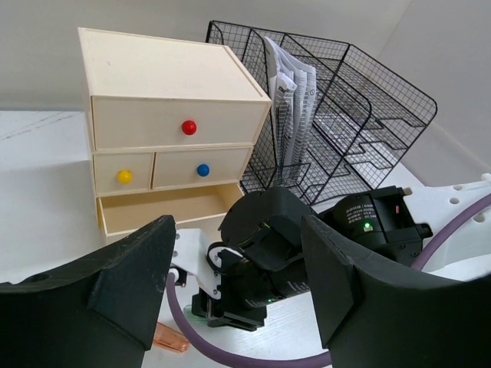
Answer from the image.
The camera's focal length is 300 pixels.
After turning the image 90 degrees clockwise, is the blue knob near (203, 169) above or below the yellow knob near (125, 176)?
below

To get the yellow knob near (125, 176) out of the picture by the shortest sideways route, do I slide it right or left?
left

